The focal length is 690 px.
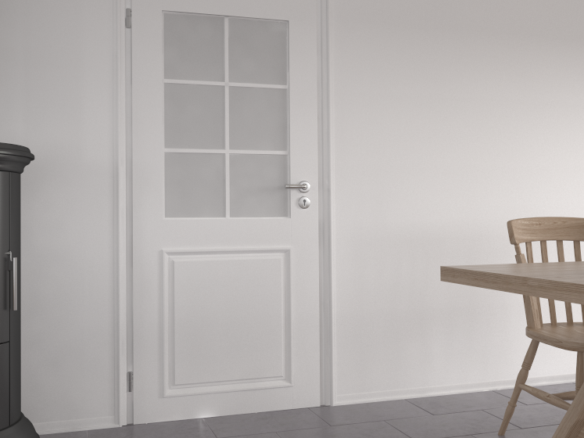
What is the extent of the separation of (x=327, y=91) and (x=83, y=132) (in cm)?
116

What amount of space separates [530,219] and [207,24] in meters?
1.69

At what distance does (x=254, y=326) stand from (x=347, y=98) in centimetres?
119

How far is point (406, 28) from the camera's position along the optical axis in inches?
138

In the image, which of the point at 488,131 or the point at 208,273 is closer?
the point at 208,273

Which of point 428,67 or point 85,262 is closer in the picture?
point 85,262

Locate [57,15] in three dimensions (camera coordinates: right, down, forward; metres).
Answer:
(-1.01, -0.88, 2.98)

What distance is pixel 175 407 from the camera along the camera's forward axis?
3.14m

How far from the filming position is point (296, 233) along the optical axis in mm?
3317

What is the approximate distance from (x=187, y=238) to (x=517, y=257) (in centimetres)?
144

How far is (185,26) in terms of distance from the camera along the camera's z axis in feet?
10.4

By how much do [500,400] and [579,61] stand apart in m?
1.89

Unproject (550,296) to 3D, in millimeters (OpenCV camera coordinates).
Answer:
(647, 192, 1739)

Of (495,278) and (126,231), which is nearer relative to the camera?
(495,278)

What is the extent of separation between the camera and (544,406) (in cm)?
332

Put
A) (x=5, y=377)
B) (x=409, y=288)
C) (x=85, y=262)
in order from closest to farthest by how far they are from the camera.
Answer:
(x=5, y=377)
(x=85, y=262)
(x=409, y=288)

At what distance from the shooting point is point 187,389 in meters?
3.16

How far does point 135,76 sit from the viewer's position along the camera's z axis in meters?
3.08

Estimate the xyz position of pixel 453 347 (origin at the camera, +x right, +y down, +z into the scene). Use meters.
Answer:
(0.83, 0.66, 3.57)

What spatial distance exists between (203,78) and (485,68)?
150 centimetres

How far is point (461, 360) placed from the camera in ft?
11.8

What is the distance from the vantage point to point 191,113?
10.4 ft

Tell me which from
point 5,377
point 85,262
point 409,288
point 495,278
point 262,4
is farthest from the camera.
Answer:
point 409,288
